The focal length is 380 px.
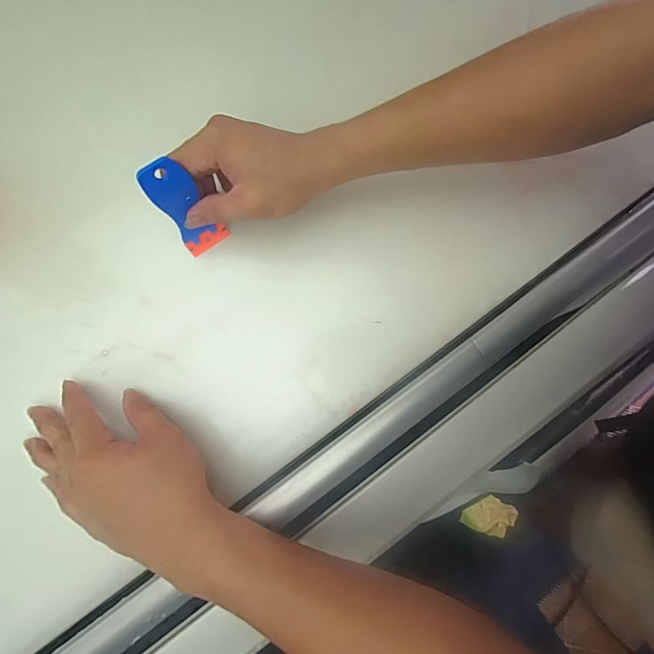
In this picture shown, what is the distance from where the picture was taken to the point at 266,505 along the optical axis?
0.975ft

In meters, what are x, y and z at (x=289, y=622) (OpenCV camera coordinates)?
(-0.024, 0.191, 0.250)

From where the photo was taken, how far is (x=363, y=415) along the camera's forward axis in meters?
0.321

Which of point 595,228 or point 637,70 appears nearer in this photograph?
point 637,70

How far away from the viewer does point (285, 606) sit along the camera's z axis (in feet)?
0.828

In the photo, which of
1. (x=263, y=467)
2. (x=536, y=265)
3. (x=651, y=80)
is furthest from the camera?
(x=536, y=265)

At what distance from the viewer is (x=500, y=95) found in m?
0.262

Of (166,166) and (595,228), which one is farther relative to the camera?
(595,228)

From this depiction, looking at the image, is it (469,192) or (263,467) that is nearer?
(263,467)

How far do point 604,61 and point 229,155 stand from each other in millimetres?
256

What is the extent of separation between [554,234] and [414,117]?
0.679ft

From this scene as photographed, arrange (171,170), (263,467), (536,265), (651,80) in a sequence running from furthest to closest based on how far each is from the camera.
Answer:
(536,265)
(263,467)
(171,170)
(651,80)

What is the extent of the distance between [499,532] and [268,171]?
5.173ft

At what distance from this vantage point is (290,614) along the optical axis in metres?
0.251

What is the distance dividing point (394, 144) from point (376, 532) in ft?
1.192

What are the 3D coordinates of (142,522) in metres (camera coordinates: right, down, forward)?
(-0.124, 0.132, 0.265)

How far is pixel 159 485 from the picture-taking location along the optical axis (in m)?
0.269

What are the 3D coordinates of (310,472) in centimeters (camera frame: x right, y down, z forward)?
(-1.3, 11.5, 30.3)

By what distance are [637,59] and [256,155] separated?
0.830ft

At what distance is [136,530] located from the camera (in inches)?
10.45

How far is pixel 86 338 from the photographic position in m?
0.355

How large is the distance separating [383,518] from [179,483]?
0.711 feet

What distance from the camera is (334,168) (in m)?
0.299
